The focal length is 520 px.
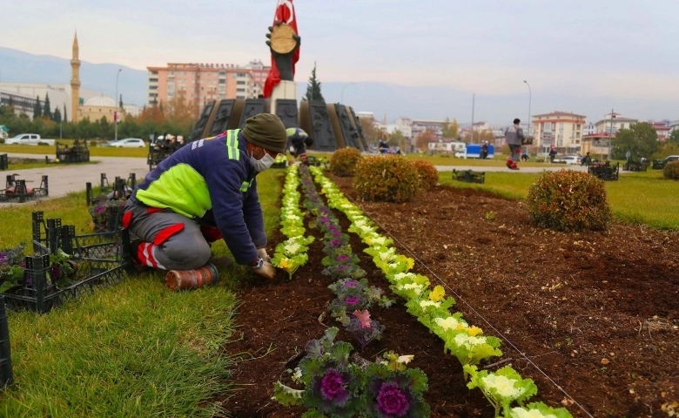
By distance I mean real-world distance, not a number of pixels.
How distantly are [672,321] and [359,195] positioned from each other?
644 cm

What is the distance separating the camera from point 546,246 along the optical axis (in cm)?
515

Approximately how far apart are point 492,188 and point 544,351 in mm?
8347

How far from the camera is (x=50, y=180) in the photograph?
11.8 metres

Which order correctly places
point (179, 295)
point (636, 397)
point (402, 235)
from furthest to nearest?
point (402, 235), point (179, 295), point (636, 397)

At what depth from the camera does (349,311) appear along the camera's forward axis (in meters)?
3.11

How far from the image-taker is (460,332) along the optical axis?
8.07 ft

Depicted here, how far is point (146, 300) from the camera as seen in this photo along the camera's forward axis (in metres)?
3.45

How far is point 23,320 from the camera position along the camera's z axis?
3000 mm

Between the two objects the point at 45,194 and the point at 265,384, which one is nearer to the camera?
the point at 265,384

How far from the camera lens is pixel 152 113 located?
78.3m

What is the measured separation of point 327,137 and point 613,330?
25.6m

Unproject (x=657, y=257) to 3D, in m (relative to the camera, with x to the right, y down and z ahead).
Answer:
(2.84, 0.43, 4.65)

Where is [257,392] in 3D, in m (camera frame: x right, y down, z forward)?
(-0.37, 0.83, 2.37)

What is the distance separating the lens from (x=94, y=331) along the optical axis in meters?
2.87

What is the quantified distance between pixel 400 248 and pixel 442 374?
2670mm

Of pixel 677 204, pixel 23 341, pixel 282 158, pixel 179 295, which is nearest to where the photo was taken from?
pixel 23 341

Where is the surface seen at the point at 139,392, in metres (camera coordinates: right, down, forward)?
(-0.86, 0.79, 2.25)

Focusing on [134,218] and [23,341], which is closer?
[23,341]

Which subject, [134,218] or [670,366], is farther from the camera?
[134,218]

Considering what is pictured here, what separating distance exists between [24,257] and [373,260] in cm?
247

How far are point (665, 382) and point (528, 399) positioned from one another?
661mm

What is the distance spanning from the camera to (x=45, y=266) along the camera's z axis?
3.11 meters
